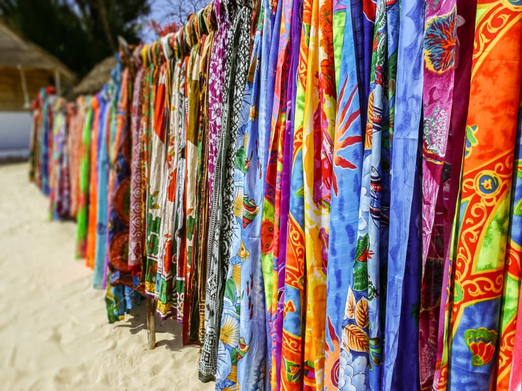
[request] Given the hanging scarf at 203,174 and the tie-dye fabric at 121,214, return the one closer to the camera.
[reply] The hanging scarf.
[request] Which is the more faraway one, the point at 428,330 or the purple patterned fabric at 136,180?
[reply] Probably the purple patterned fabric at 136,180.
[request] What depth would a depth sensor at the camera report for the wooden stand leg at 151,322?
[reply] It's 8.6 feet away.
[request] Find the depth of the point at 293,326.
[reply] 5.6 feet, roughly.
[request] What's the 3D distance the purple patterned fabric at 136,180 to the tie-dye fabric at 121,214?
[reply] The distance is about 0.9 feet.
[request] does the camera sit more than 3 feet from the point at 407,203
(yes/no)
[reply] yes
